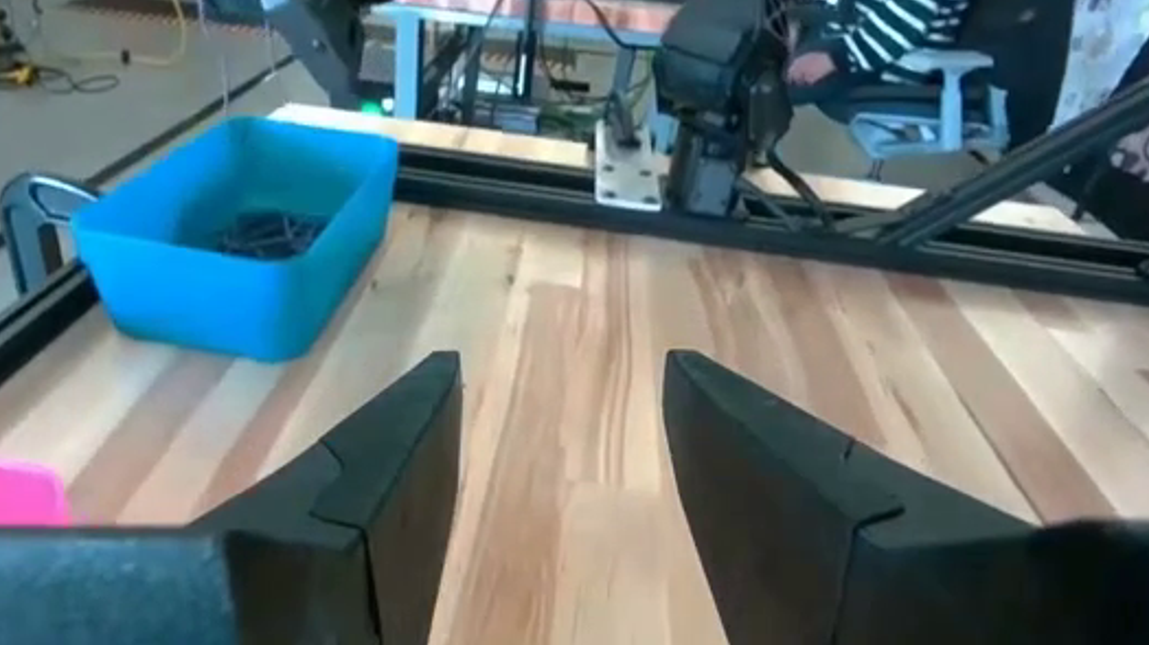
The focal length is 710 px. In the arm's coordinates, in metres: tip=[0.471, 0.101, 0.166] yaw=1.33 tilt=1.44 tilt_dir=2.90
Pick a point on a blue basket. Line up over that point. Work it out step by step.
Blue basket: at (202, 299)
Where the gripper would land: below the picture
Error right in the picture ≈ -0.156 m
Error up in the picture ≈ 0.217 m
Picture right, in the arm's axes = (cos(yaw), sin(yaw)) = (cos(1.33), sin(1.33)) = (0.238, 0.971)
Picture up, in the arm's axes = (-sin(yaw), cos(yaw)) = (-0.971, 0.238)
Move = error right · picture right + error up · picture up = -0.156 · (0.238, 0.971) + 0.217 · (-0.971, 0.238) = (-0.248, -0.100) m
New position = tip + move = (0.471, 0.101) + (-0.248, -0.100) = (0.223, 0.001) m
Distance to move = √((-0.248)² + (-0.100)²) = 0.267 m
Already lined up (within 0.02 m)? 0.267 ≥ 0.02, so no
